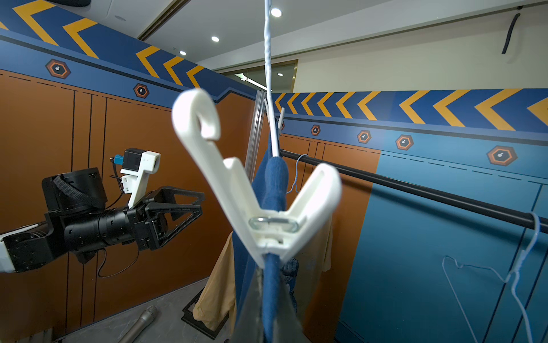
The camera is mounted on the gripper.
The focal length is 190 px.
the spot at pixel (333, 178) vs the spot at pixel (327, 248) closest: the spot at pixel (333, 178)
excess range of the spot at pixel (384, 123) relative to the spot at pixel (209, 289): 6.3 inches
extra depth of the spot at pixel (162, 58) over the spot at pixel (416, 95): 4.4 inches
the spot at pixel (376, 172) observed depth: 25.3 inches
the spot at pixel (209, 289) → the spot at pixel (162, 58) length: 28.1 inches
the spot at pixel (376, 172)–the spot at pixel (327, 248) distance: 11.9 inches
